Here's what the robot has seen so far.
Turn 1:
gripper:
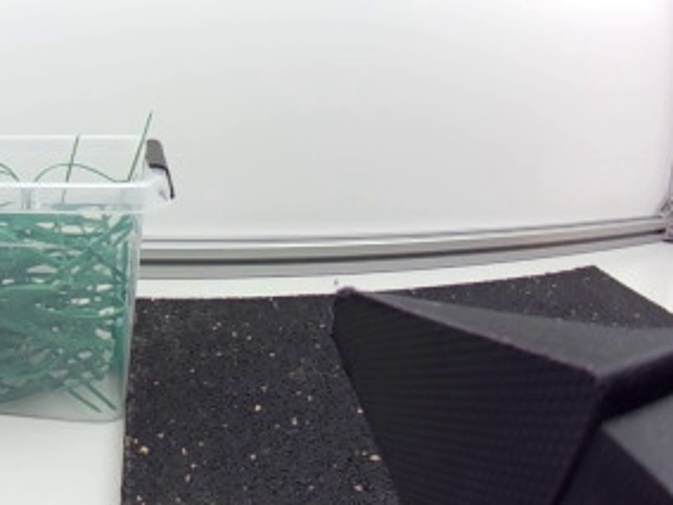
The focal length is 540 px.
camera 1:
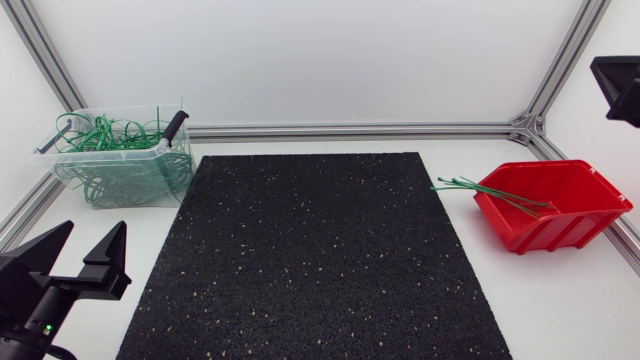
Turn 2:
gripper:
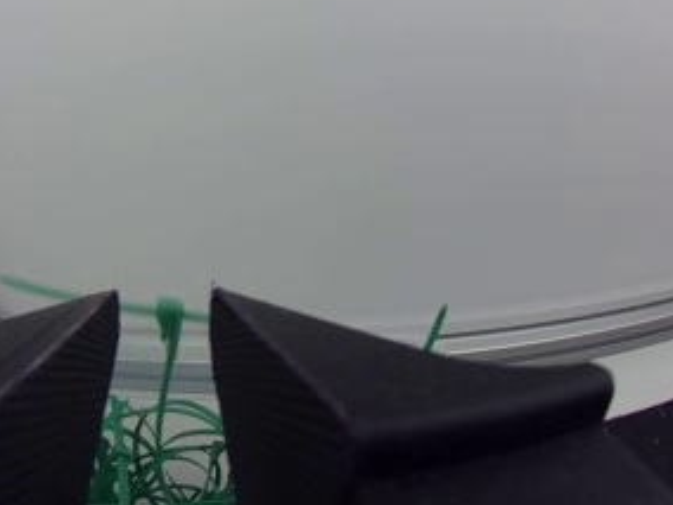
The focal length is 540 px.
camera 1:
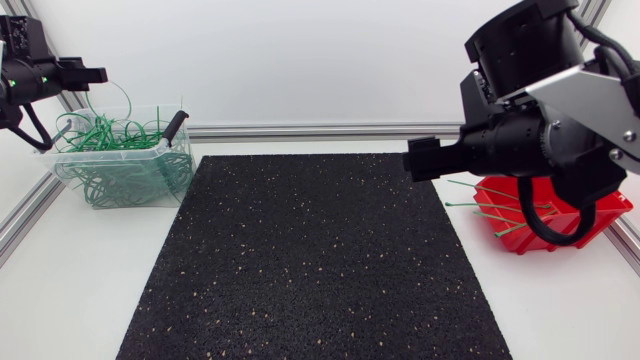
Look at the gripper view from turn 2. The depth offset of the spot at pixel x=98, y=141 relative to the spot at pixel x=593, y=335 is -13.7cm.
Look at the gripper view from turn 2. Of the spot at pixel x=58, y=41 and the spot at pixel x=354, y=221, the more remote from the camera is the spot at pixel x=354, y=221.
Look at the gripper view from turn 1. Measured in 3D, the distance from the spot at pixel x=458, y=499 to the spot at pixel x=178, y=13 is 57.7cm.
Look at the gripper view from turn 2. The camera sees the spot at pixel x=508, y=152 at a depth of 40.7cm.
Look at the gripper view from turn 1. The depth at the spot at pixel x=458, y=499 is 8.1cm.
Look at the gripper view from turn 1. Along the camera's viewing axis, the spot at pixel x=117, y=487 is 28.0cm out.
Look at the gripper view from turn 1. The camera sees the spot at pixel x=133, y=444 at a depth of 30.6cm.
